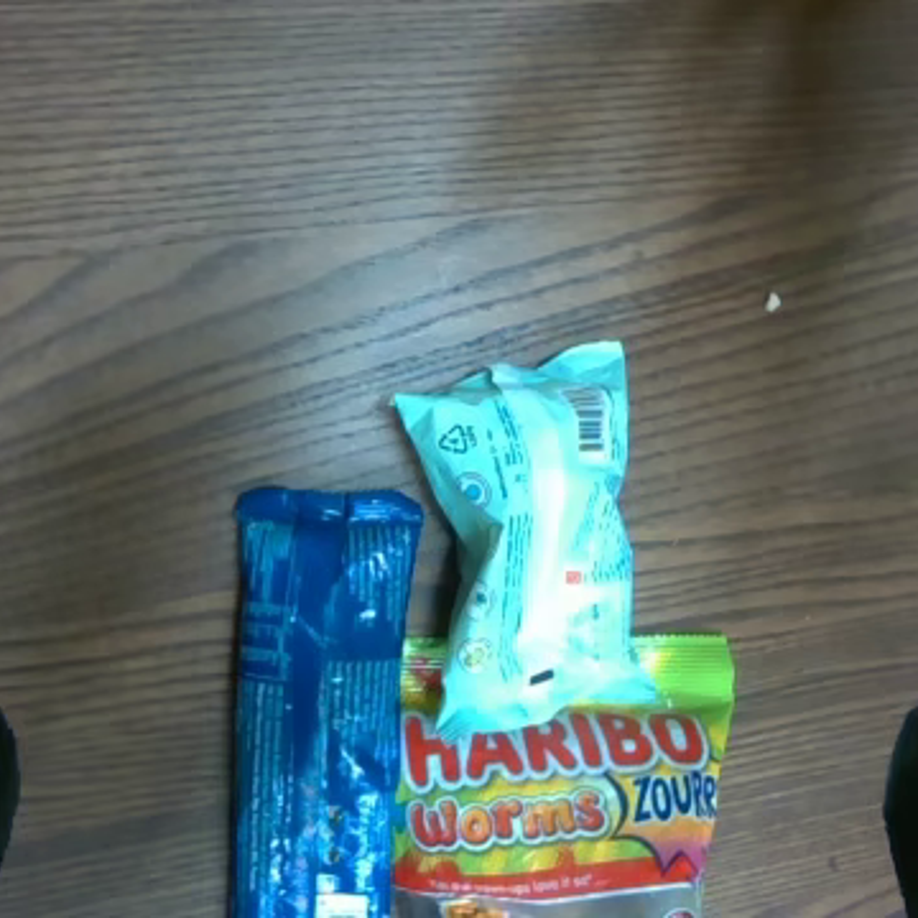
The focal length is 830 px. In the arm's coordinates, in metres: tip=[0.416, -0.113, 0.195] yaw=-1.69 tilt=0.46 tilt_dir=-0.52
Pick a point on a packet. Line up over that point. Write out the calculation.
Packet: at (330, 544)
Going straight down, the gripper lands at: (332, 545)
Error right in the image ≈ -0.001 m
Error up in the image ≈ 0.001 m
Image right, in the arm's axes = (cos(yaw), sin(yaw)) = (cos(-1.69), sin(-1.69)) = (-0.119, -0.993)
Image up, in the arm's axes = (-sin(yaw), cos(yaw)) = (0.993, -0.119)
Move = error right × image right + error up × image up = -0.001 × (-0.119, -0.993) + 0.001 × (0.993, -0.119) = (0.001, 0.001) m
New position = tip + move = (0.416, -0.113) + (0.001, 0.001) = (0.417, -0.112) m
Distance to move = √(0.001² + 0.001²) = 0.001 m
Lined up before moving (within 0.02 m)? 0.001 < 0.02, so yes
